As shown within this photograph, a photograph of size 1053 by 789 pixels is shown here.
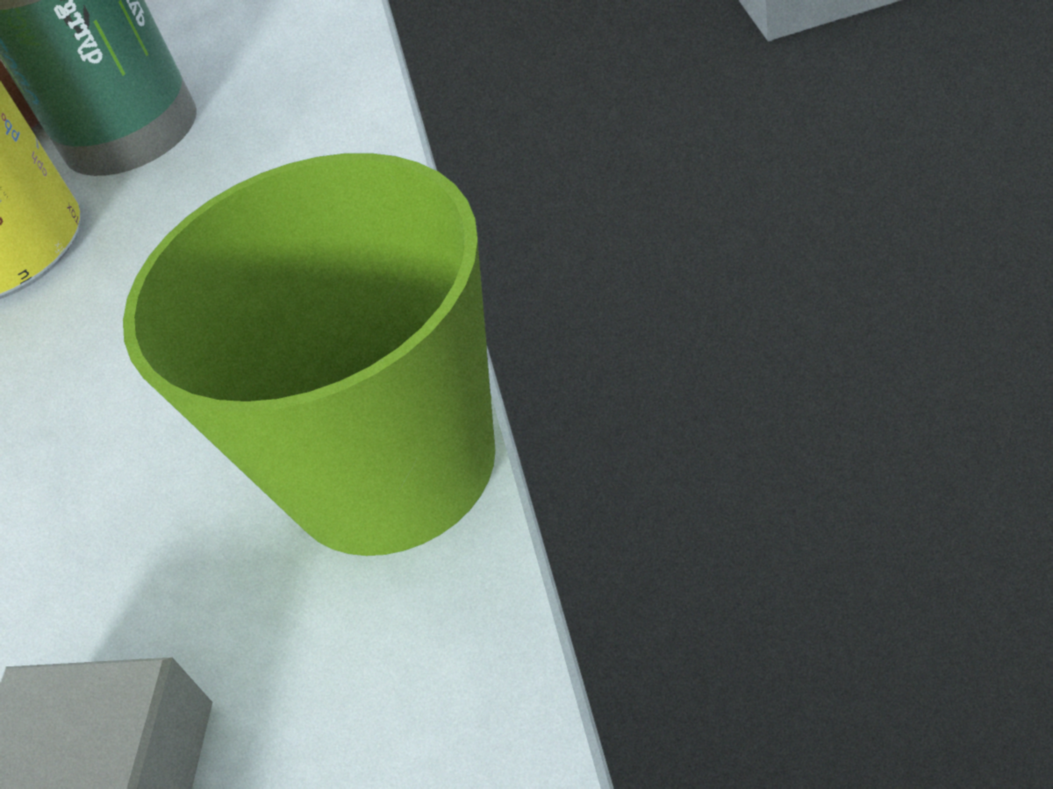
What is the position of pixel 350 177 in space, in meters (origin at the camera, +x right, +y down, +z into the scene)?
(-0.047, -0.058, 0.309)

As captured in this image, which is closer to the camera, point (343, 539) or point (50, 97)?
point (343, 539)

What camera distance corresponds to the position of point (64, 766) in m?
0.26

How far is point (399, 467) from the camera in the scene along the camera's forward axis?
0.28 meters

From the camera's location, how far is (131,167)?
1.534 ft

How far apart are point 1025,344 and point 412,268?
3.302ft

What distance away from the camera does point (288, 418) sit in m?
0.25

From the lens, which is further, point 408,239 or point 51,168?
point 51,168

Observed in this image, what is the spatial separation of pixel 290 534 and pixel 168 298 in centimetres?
7.6

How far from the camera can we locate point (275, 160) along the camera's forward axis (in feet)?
1.48

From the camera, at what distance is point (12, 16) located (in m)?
0.41

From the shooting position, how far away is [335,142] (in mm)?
452

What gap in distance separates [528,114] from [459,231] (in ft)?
4.46

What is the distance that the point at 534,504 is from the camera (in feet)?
3.83

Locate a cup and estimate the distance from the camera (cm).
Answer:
(317,318), 33.5 cm

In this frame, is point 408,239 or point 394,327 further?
point 394,327

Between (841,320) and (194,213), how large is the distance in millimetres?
1032

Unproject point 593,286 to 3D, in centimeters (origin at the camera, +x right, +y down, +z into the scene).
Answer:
(7.9, -12.7, 135.5)
